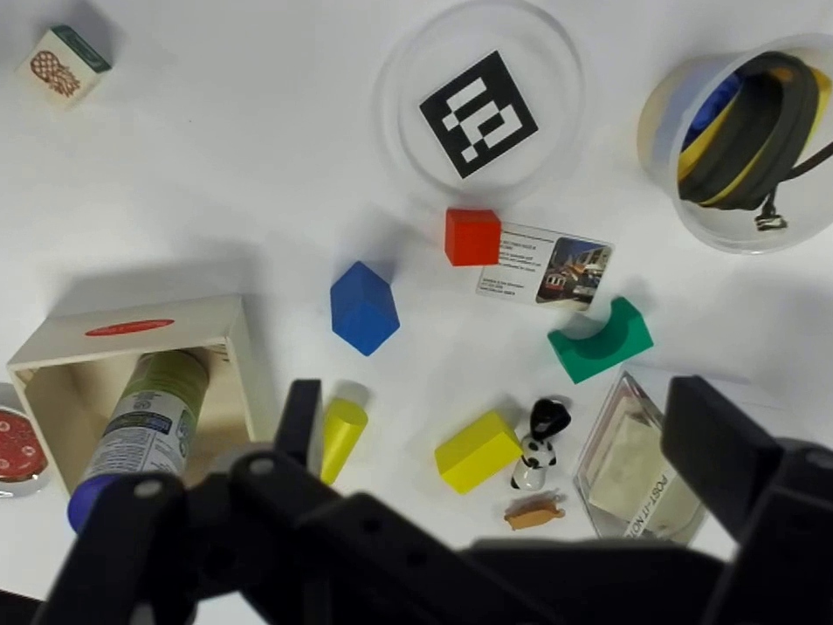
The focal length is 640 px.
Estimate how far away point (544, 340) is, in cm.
46.9
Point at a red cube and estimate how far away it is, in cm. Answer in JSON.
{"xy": [472, 238], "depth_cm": 39.7}
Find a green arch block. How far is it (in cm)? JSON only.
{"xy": [607, 346], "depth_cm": 45.1}
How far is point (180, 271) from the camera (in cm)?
42.7
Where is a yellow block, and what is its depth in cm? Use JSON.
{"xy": [478, 452], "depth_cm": 47.8}
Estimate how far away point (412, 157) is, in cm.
40.1
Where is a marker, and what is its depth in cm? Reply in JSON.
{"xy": [480, 114], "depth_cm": 39.2}
